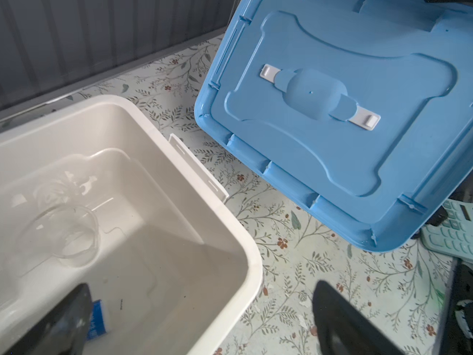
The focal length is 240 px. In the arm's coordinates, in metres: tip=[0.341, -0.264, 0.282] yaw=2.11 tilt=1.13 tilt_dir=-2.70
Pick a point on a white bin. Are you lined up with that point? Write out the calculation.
White bin: at (173, 272)
Going straight down, the gripper lands at: (159, 338)
Offset right in the image: about 0.013 m
Offset up in the image: about 0.072 m
Image right, in the arm's axes = (cos(yaw), sin(yaw)) = (cos(2.11), sin(2.11)) = (-0.513, 0.858)
Image up, in the arm's axes = (-sin(yaw), cos(yaw)) = (-0.858, -0.513)
Move = offset right * image right + offset up * image up = 0.013 * (-0.513, 0.858) + 0.072 * (-0.858, -0.513) = (-0.068, -0.026) m
New position = tip + move = (0.341, -0.264) + (-0.068, -0.026) = (0.273, -0.290) m
Distance to move = sqrt((-0.068)^2 + (-0.026)^2) = 0.073 m
Lined up (within 0.02 m)? 0.073 >= 0.02, so no
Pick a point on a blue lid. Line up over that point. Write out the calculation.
Blue lid: at (364, 90)
Going straight down, the gripper lands at: (159, 338)
Offset right in the image: about 0.206 m
Offset up in the image: about 0.211 m
Image right, in the arm's axes = (cos(yaw), sin(yaw)) = (cos(2.11), sin(2.11)) = (-0.513, 0.858)
Image up, in the arm's axes = (-sin(yaw), cos(yaw)) = (-0.858, -0.513)
Move = offset right * image right + offset up * image up = 0.206 * (-0.513, 0.858) + 0.211 * (-0.858, -0.513) = (-0.287, 0.069) m
New position = tip + move = (0.341, -0.264) + (-0.287, 0.069) = (0.054, -0.195) m
Distance to move = sqrt((-0.287)^2 + 0.069^2) = 0.295 m
Already lined up (within 0.02 m)? 0.295 >= 0.02, so no
